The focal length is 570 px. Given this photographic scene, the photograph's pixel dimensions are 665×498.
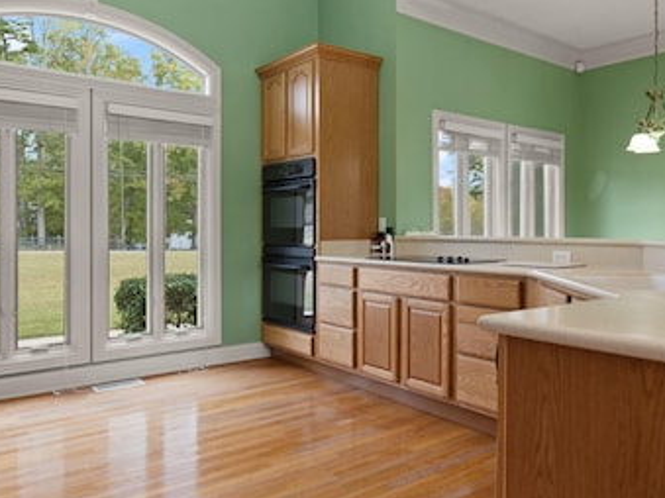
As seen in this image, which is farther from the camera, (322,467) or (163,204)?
(163,204)

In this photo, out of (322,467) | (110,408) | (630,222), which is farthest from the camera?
(630,222)

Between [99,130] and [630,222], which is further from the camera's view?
[630,222]

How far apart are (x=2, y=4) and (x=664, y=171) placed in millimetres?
6075

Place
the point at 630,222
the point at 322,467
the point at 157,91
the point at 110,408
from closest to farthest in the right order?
the point at 322,467
the point at 110,408
the point at 157,91
the point at 630,222

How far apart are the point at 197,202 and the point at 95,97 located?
3.53 feet

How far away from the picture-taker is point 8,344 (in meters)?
3.78

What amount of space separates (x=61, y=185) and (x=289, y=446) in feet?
7.93

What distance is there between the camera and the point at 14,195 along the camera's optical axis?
3.77 meters

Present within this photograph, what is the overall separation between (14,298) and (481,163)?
13.5ft

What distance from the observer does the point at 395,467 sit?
2.71 meters

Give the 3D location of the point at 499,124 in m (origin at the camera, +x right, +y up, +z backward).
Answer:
(1.62, 1.21, -5.56)

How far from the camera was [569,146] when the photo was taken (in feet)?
21.4

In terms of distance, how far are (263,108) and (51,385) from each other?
2660 mm

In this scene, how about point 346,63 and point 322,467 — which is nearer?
point 322,467

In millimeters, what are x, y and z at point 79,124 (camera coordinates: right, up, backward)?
(-1762, 869, -3987)

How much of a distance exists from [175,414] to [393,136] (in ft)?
8.61

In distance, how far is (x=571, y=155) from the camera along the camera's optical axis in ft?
21.5

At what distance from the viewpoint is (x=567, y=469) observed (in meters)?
1.12

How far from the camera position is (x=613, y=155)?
20.8 feet

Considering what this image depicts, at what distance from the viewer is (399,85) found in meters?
4.56

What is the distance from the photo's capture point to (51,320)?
3.97 m

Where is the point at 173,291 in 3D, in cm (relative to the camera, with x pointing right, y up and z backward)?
(-124, -33, -449)
